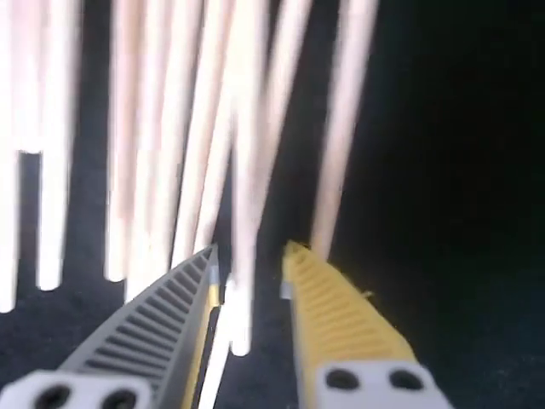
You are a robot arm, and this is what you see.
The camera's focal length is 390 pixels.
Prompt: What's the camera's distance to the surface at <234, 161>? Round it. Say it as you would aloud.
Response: five inches

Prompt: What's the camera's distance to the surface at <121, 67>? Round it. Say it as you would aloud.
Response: four inches

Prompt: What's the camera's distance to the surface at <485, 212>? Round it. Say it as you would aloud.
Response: five inches

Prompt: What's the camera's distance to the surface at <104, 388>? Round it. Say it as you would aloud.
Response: three inches

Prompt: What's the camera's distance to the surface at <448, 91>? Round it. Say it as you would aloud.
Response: four inches

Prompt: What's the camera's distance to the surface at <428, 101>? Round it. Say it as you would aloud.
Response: four inches

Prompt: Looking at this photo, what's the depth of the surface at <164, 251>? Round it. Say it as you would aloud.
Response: five inches

